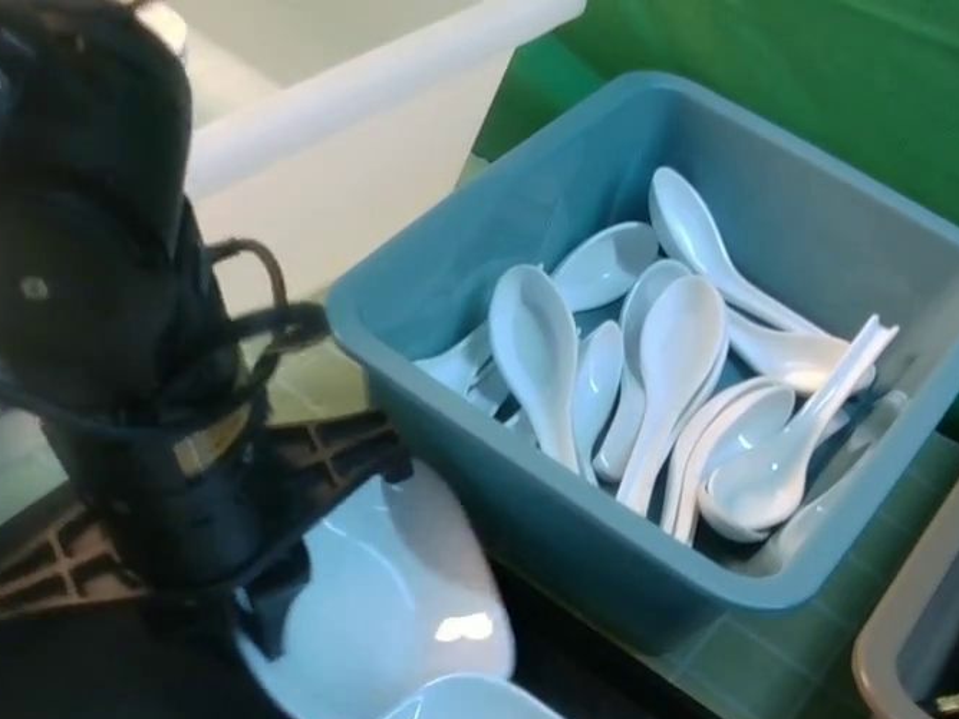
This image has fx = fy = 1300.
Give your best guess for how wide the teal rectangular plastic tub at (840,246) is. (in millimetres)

about 217 mm

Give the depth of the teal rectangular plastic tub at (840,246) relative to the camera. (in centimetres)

about 62.5 cm

